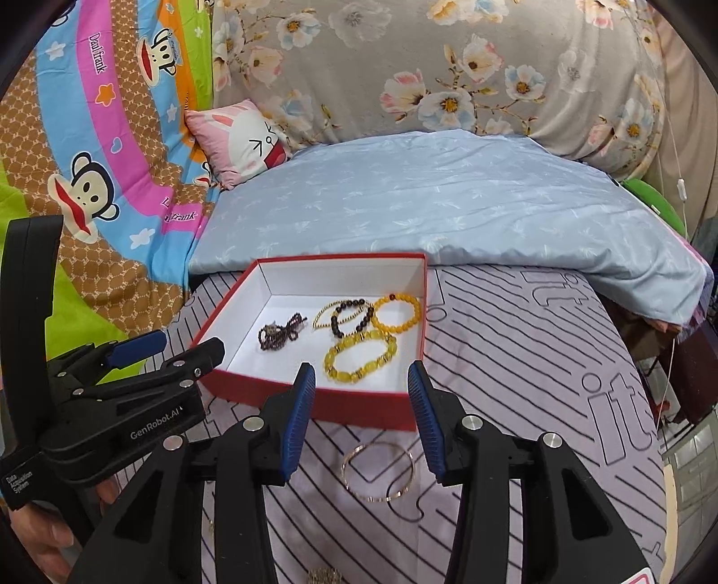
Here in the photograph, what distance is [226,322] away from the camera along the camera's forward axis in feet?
1.005

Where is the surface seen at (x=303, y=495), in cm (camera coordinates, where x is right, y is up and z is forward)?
(-4.8, -16.2, 18.9)

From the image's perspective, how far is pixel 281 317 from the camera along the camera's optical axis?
36.2cm

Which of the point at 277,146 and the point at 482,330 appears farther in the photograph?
the point at 277,146

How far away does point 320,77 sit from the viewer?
0.788 meters

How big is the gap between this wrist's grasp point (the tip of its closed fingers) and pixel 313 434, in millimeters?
140

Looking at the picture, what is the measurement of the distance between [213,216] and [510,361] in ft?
2.328

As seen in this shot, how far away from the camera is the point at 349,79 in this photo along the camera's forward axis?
2.591 ft

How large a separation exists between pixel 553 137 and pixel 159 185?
134.2cm

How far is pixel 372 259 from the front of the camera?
13.02 inches

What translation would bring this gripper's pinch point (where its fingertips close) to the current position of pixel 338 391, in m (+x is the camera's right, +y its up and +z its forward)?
(-0.017, -0.027, 0.062)

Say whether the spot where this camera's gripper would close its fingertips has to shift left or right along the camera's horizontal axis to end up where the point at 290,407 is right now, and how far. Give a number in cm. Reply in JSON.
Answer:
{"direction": "left", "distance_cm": 2.5}

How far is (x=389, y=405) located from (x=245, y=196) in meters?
0.723

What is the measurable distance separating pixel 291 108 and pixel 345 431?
45.19 inches

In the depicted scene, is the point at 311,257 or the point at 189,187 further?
the point at 189,187

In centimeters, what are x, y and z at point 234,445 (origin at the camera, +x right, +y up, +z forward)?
(-3.5, -4.0, 6.5)

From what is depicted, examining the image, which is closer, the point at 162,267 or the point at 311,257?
the point at 311,257

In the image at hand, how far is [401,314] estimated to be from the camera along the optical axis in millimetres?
332

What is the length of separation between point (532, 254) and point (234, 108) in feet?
3.525

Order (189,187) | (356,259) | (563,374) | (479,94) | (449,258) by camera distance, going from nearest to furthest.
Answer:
(563,374) < (356,259) < (449,258) < (189,187) < (479,94)

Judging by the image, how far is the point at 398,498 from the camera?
0.587ft

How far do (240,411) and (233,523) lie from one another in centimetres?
25.0

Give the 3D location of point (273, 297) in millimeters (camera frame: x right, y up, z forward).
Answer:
(-130, 7, 400)

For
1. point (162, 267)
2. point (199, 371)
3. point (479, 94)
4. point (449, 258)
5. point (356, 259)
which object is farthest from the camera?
point (479, 94)

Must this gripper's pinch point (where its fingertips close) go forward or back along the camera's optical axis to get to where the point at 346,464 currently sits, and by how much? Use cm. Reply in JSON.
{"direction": "forward", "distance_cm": 7.8}

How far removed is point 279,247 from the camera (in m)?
0.435

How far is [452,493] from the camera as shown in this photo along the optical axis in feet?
0.568
